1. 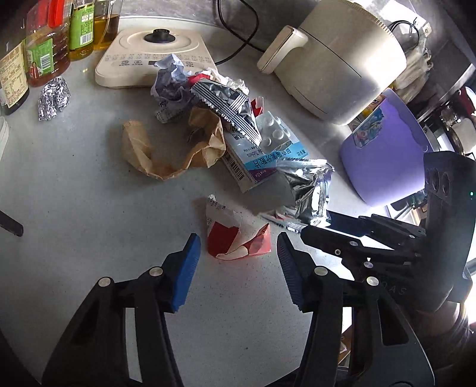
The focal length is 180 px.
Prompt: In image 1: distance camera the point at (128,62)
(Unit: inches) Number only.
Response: 6.2

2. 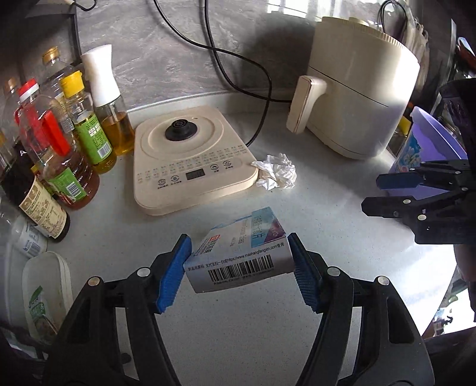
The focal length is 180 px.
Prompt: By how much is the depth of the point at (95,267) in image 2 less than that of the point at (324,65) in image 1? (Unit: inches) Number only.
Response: 2.8

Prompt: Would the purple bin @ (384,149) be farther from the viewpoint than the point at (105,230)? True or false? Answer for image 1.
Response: true

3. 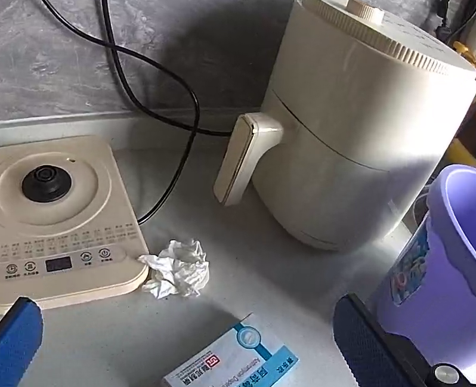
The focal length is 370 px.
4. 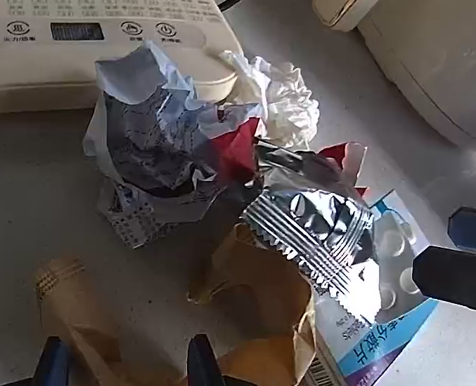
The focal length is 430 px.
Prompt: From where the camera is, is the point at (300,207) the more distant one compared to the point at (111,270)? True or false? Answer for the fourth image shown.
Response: false

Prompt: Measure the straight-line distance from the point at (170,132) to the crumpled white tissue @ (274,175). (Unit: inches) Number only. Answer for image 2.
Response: 7.0

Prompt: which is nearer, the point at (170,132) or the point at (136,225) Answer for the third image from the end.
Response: point at (136,225)

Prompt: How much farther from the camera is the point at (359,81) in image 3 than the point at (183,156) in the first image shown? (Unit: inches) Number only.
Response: 5.2

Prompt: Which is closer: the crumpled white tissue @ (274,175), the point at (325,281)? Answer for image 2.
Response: point at (325,281)

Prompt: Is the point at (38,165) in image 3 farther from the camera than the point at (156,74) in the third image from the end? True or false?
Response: true

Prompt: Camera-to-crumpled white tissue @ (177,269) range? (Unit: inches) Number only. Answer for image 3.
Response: 13.3

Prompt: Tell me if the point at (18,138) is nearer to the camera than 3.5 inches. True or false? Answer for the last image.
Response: false

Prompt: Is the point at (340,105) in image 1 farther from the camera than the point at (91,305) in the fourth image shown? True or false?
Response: true

